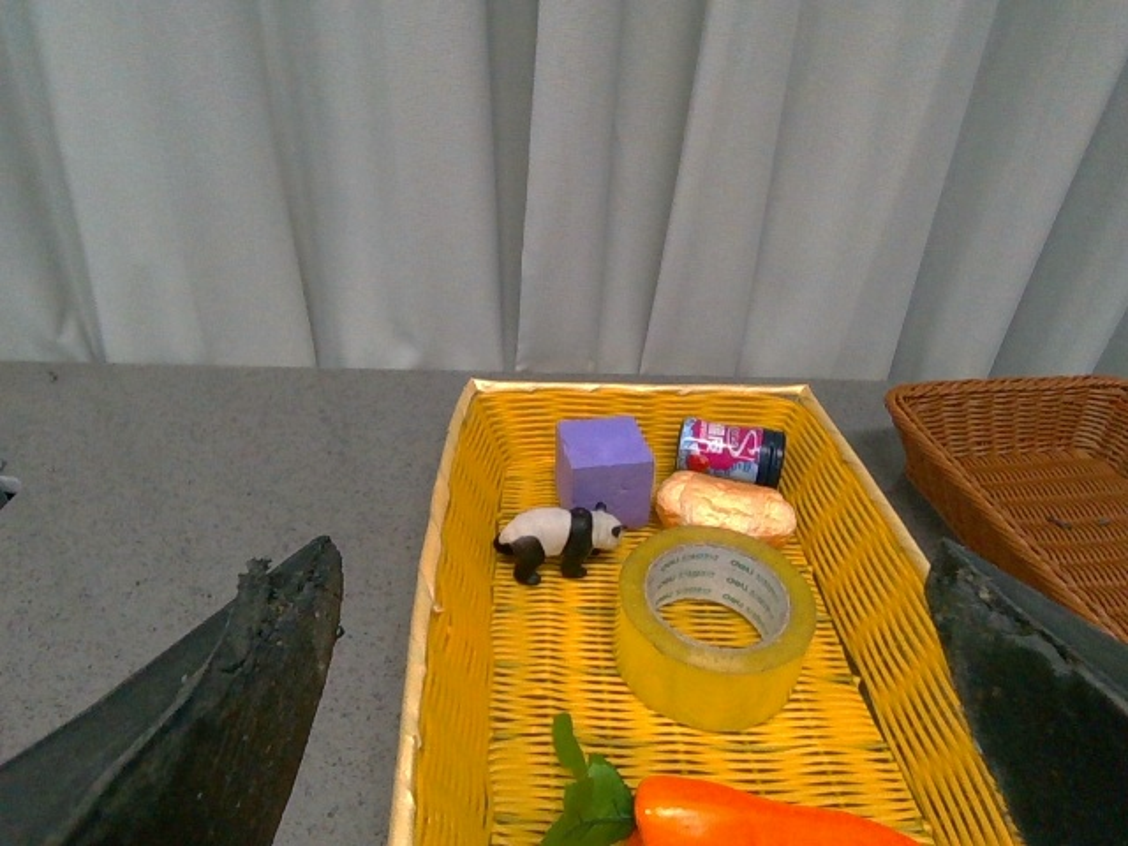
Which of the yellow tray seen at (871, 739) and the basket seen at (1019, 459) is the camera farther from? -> the basket
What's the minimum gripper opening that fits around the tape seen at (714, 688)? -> ~102 millimeters
